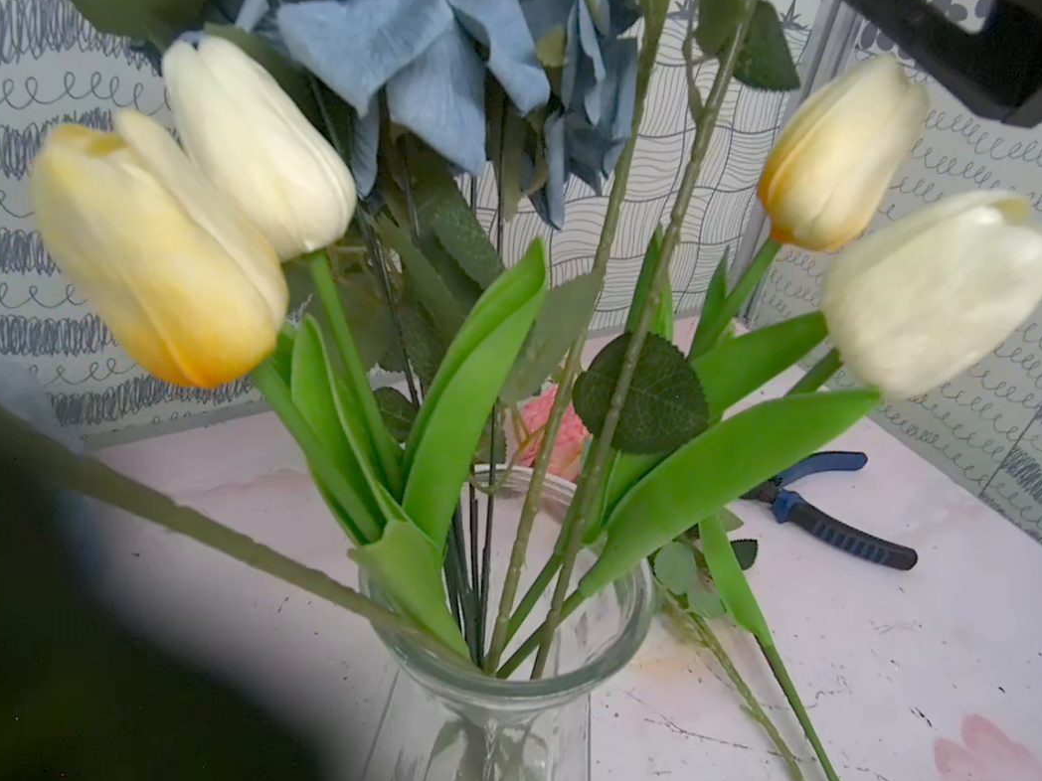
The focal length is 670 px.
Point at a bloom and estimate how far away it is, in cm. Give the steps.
Position in the image: (929, 292)
Edges: (904, 220), (980, 357)
Size in pixels = √((980 - 904)² + (357 - 220)²) = 157 px
Real size ≈ 3.1 cm
Distance from the camera = focal length × real size / size in pixels = 670 × 3.1 / 157 = 13.2 cm
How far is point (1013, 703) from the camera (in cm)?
44.0
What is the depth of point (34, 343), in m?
0.44
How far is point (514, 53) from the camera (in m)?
0.18
